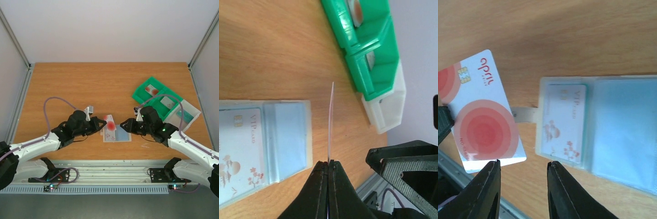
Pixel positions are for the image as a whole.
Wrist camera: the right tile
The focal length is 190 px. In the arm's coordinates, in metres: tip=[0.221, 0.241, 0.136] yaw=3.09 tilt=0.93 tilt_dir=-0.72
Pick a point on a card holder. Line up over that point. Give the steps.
Card holder: at (628, 177)
Spot straight below the gripper: (615, 145)
Offset right in the picture ~ 0.011 m
Offset up in the picture ~ -0.027 m
Picture right, in the arm's axes = (cos(yaw), sin(yaw)) = (cos(3.09), sin(3.09)) = (-0.999, 0.052)
Picture up, in the arm's axes = (-sin(yaw), cos(yaw)) = (-0.052, -0.999)
Move = offset right * picture right + offset up * picture up = 0.011 * (-0.999, 0.052) + (-0.027) * (-0.052, -0.999) = (-0.010, 0.028) m
Target = tip + move = (0.221, 0.241) + (-0.010, 0.028) = (0.211, 0.269) m
Length of the move = sqrt((-0.010)**2 + 0.028**2) = 0.030 m
Lined up before the move (within 0.02 m)? 0.030 >= 0.02, so no
